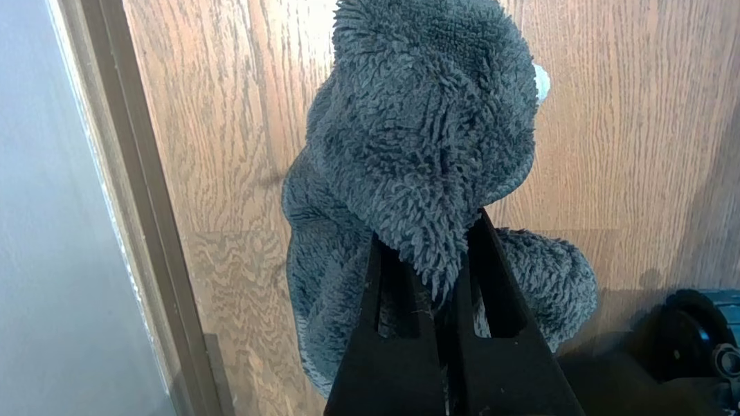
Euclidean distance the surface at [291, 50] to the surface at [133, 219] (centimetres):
23.6
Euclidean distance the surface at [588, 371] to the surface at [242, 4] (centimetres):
53.1
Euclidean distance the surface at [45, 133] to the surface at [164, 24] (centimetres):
15.3
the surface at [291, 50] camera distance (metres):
0.459
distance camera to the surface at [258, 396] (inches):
26.2
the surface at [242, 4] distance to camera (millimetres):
444
